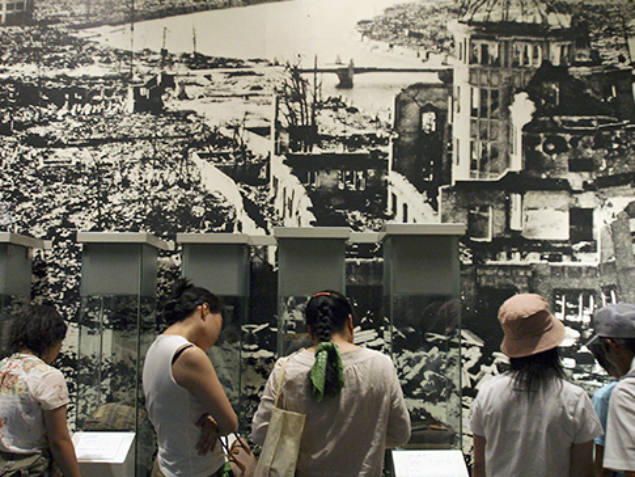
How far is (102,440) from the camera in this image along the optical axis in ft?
13.6

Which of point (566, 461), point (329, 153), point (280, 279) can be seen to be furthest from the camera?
point (329, 153)

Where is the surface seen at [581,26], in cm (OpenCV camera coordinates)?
(214, -171, 506)

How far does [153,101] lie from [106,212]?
967 millimetres

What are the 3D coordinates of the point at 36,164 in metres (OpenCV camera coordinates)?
(-2.26, -0.60, 5.16)

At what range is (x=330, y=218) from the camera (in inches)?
194

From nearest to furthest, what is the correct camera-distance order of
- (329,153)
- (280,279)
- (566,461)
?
(566,461), (280,279), (329,153)

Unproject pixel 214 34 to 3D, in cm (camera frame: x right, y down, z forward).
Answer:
(-84, -166, 517)

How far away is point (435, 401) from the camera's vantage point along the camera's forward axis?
12.9 feet

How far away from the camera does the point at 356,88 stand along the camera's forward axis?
5050 mm

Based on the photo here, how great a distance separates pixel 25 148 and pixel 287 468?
12.2 ft

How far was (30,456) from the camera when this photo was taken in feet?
10.0

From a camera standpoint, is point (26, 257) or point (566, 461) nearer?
point (566, 461)

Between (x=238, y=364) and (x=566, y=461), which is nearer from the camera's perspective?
(x=566, y=461)

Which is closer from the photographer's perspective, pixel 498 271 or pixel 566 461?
pixel 566 461

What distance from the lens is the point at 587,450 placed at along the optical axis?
2497mm

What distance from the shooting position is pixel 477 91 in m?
5.01

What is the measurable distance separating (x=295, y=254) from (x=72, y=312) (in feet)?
6.68

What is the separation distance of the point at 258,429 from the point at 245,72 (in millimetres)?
3141

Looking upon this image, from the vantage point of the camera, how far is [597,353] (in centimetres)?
295

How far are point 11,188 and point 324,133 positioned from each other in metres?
2.55

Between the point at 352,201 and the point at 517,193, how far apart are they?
1.29 meters

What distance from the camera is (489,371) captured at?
4.78 meters
